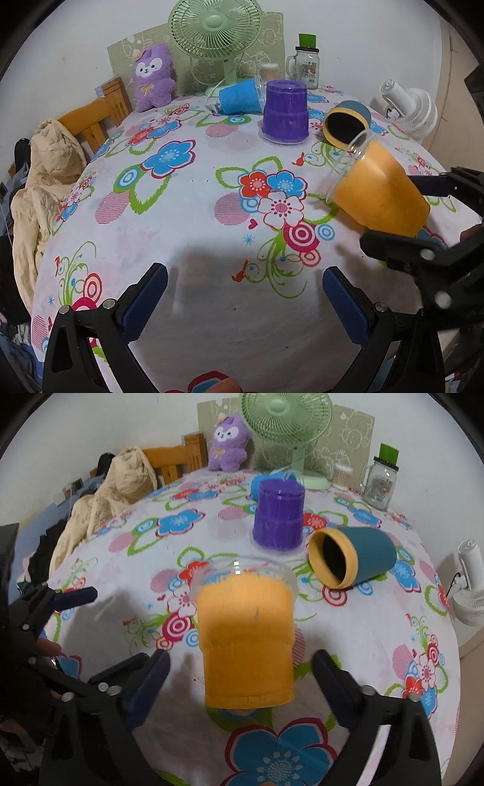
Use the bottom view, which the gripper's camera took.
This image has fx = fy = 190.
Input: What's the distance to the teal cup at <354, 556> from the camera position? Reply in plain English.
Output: In camera coordinates, the teal cup at <354, 556> has a depth of 0.144 meters.
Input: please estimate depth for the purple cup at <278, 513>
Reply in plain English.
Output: The purple cup at <278, 513> appears at a camera distance of 0.184 meters.
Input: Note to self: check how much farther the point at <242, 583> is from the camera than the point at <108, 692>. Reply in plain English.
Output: Along the optical axis, the point at <242, 583> is offset behind the point at <108, 692> by 0.040 meters.
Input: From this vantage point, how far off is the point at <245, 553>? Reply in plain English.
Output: The point at <245, 553> has a depth from the camera of 0.225 meters.
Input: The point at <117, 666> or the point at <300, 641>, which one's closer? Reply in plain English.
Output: Measured from the camera, the closer of the point at <300, 641> and the point at <117, 666> is the point at <117, 666>.
